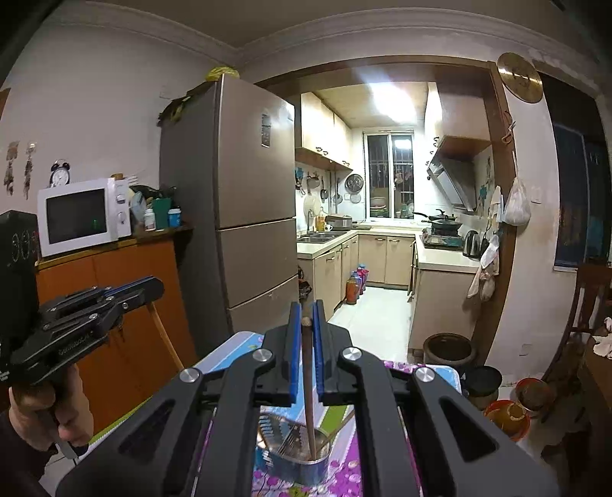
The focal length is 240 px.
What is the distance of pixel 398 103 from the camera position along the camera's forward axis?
2081 millimetres

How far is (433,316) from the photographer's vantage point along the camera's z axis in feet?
4.852

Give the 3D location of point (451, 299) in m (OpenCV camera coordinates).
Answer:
(1.007, 0.326, 1.389)

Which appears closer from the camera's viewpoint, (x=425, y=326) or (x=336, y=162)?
(x=425, y=326)

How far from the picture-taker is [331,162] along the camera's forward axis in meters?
2.641

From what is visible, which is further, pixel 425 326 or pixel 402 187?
pixel 402 187

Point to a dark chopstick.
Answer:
(309, 394)

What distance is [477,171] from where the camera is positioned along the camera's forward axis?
60.58 inches

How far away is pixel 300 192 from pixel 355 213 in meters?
1.115

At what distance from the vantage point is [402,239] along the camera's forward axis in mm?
2830

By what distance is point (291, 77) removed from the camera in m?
1.267

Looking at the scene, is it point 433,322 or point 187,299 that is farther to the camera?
point 433,322

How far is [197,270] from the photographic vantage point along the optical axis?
3.378 feet

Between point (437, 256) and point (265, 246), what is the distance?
126.4 centimetres

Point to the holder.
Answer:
(302, 459)

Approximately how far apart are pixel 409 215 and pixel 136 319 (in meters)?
3.455

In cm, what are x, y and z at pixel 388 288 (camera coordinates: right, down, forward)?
(111.6, 48.1, 307.3)

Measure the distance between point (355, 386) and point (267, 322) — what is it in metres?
1.176

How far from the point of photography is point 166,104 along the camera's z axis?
1.045m
